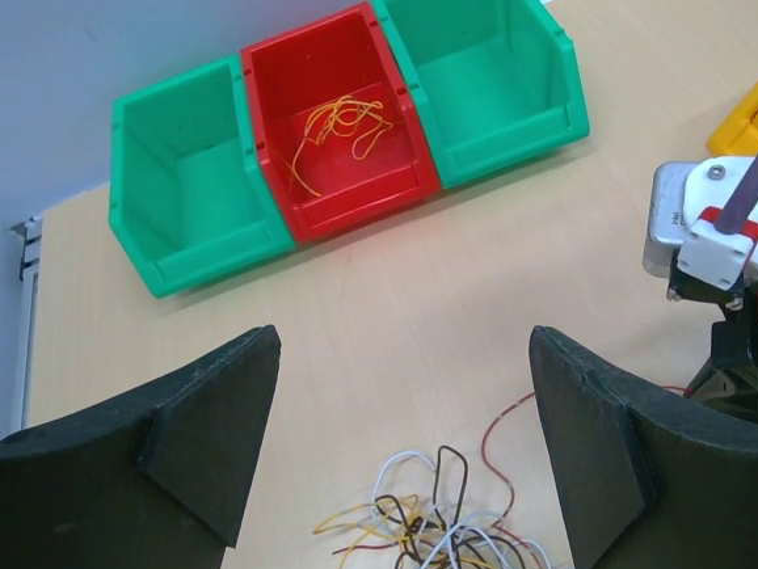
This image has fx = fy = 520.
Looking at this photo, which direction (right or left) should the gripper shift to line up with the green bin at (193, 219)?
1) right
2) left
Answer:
2) left
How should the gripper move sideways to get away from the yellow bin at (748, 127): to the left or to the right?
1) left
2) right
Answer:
1) left
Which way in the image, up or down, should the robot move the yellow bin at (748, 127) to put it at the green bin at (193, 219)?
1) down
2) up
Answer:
1) down
